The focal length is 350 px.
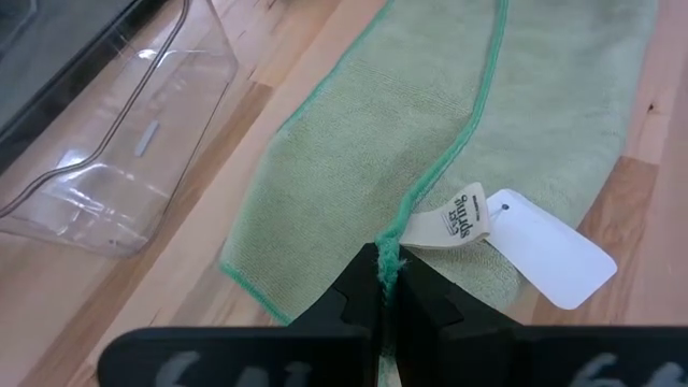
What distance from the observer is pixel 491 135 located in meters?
0.270

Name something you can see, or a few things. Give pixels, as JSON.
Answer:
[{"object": "white tag", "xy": [538, 249]}]

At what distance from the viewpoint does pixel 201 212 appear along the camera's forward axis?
0.939 feet

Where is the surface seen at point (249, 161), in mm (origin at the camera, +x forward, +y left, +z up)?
(300, 84, 30)

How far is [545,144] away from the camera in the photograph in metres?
0.259

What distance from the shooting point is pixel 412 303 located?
0.072 meters

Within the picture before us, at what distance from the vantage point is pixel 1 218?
322mm

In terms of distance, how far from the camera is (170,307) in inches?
10.02

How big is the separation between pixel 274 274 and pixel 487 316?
0.686 feet

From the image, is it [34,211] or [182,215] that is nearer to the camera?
[182,215]

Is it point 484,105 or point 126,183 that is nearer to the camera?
point 484,105

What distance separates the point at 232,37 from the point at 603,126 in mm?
361

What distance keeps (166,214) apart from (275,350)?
0.966ft

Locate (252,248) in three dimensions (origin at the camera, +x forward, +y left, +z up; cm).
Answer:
(26.4, 7.2, -3.9)

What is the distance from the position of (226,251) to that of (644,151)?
31.3 cm

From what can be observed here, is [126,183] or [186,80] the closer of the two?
[126,183]

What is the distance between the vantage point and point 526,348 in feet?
0.114

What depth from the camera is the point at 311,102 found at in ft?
1.042
